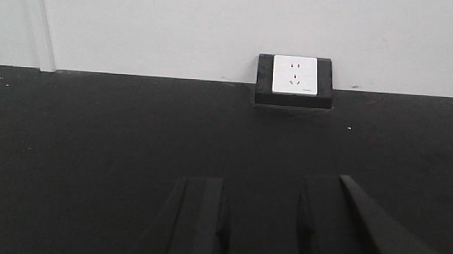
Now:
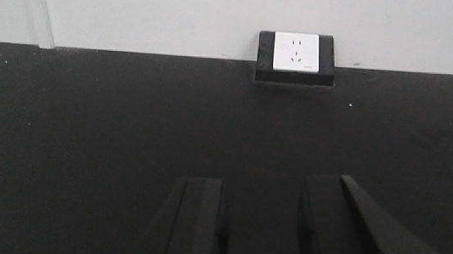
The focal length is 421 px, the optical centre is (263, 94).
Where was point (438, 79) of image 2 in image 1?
[436, 102]
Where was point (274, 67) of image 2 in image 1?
[274, 90]
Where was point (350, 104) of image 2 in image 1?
[349, 127]
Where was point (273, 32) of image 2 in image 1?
[272, 55]
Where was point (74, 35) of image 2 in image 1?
[75, 58]
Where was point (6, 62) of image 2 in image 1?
[7, 85]
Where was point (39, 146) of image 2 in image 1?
[37, 169]
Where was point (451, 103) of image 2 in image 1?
[450, 126]
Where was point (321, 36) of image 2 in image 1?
[320, 60]
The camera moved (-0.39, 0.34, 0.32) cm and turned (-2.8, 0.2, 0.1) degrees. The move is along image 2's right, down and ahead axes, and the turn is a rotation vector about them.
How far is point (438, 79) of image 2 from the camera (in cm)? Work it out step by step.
Match in image 1: (436, 102)
Lens distortion: small
Without the rotation = (436, 102) rotated by (2.8, -0.2, -0.1) degrees = (434, 81)
Shift in x = 434 - 438 = -4 px, too small to triangulate
Depth: about 83.1 cm
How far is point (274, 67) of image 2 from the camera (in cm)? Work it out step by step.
Match in image 1: (274, 90)
Lens distortion: small
Without the rotation = (274, 90) rotated by (2.8, -0.2, -0.1) degrees = (273, 69)
Shift in y = 69 - 67 = 2 px, too small to triangulate
Depth: about 77.5 cm
